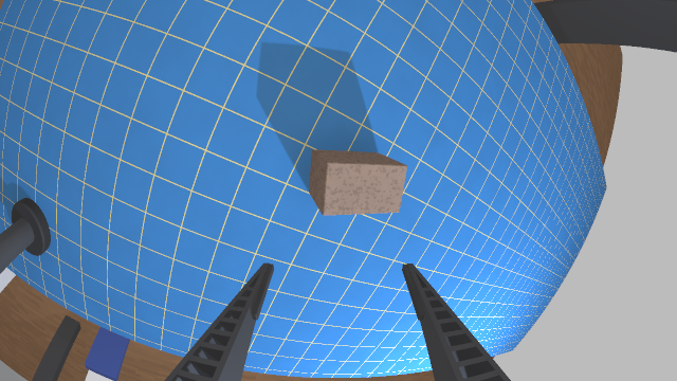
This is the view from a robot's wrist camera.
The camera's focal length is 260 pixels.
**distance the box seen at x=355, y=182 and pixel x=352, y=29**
Around 182 millimeters, point to point.

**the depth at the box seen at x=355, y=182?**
Estimated at 245 millimeters.

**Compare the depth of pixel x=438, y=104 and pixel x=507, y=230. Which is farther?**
The farther one is pixel x=507, y=230.

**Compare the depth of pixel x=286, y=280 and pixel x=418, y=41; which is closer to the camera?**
Pixel x=418, y=41, it seems.

